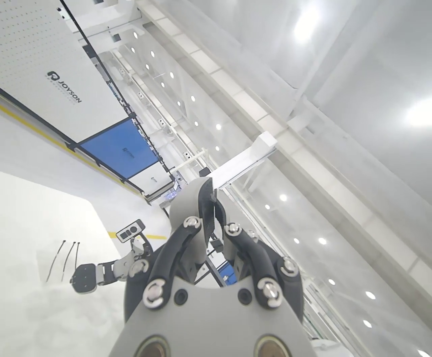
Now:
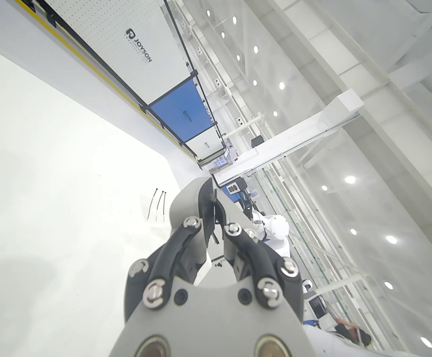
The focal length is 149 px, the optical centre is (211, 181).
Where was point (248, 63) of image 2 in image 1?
[188, 108]
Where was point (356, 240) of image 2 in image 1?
[301, 248]
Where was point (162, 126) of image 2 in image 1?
[97, 164]
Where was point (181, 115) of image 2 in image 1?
[121, 152]
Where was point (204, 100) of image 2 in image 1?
[146, 138]
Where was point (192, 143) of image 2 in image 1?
[136, 179]
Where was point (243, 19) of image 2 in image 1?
[179, 75]
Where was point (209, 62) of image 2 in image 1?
[152, 105]
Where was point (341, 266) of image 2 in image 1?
hidden
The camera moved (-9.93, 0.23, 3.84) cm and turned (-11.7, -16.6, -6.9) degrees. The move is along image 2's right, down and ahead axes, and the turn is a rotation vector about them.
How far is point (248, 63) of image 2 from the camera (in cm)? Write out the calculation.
In image 1: (188, 108)
Lens distortion: small
Without the rotation = (188, 108) rotated by (11.7, 16.6, 6.9) degrees = (244, 65)
Disparity in x = 244 - 248 = -4 px, too small to triangulate
Estimated depth ~ 393.7 cm
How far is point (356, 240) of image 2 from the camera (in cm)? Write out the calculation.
In image 1: (301, 248)
Lens distortion: small
Without the rotation = (301, 248) rotated by (11.7, 16.6, 6.9) degrees = (353, 240)
Disparity in x = 353 - 356 = -3 px, too small to triangulate
Estimated depth ~ 348.7 cm
